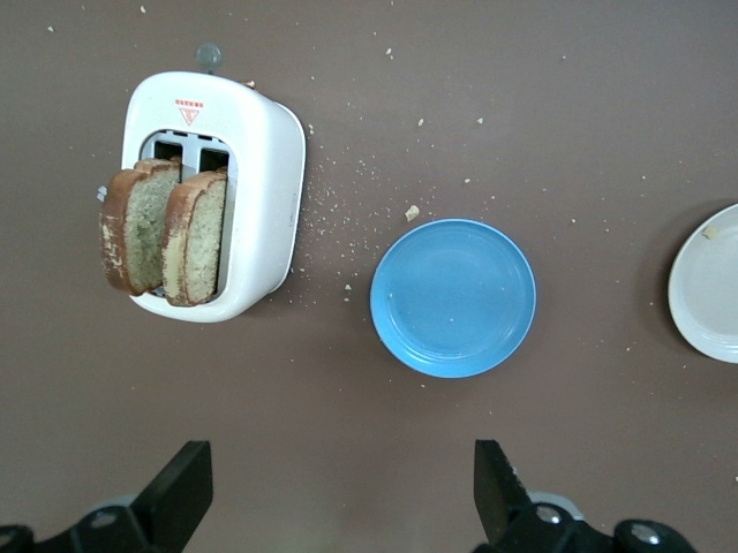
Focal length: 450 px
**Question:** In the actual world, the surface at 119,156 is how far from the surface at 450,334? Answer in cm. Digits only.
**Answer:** 46.8

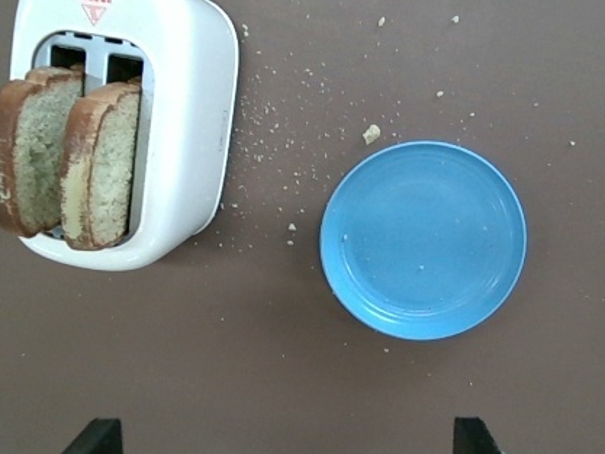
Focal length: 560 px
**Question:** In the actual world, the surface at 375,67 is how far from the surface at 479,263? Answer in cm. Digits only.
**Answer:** 21.8

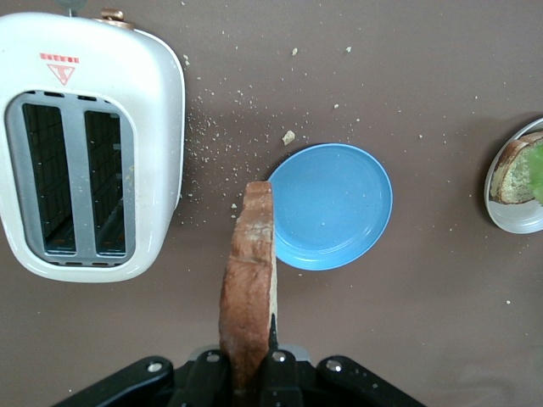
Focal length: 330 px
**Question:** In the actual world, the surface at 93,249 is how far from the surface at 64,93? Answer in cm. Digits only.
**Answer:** 13.4

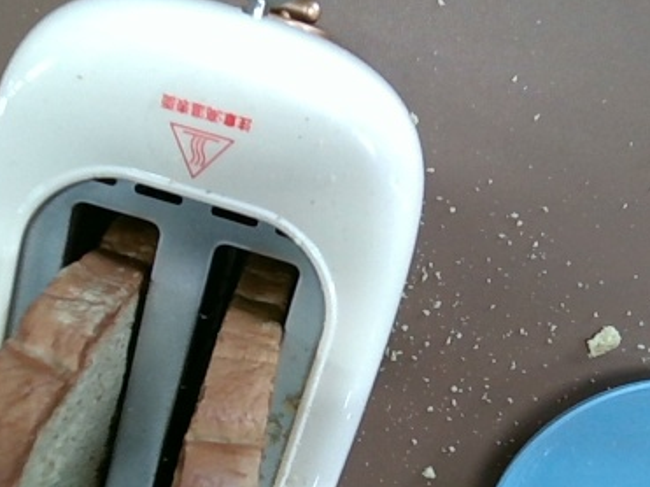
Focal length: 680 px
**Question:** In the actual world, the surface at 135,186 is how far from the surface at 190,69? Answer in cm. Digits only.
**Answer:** 3.7

